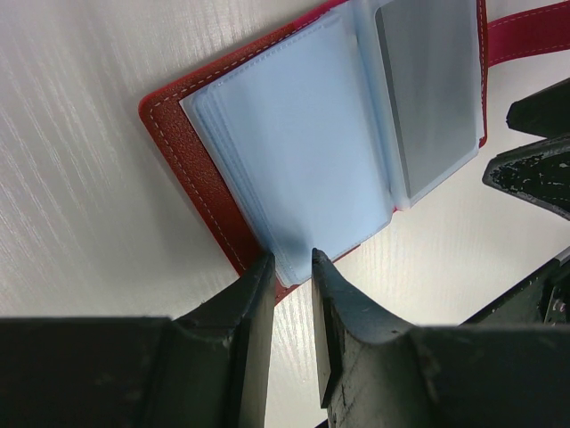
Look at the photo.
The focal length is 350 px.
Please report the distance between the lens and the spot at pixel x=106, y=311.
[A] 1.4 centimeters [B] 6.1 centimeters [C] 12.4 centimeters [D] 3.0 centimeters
C
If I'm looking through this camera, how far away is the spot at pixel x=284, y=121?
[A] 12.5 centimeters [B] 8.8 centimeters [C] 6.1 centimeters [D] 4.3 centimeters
A
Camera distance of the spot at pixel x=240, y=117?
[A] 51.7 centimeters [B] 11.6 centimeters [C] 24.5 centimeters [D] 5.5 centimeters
B
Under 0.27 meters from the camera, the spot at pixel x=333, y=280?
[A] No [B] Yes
B
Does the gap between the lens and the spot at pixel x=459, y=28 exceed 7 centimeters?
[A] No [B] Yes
B
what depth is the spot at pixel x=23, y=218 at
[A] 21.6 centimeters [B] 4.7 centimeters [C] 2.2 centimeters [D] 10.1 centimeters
D
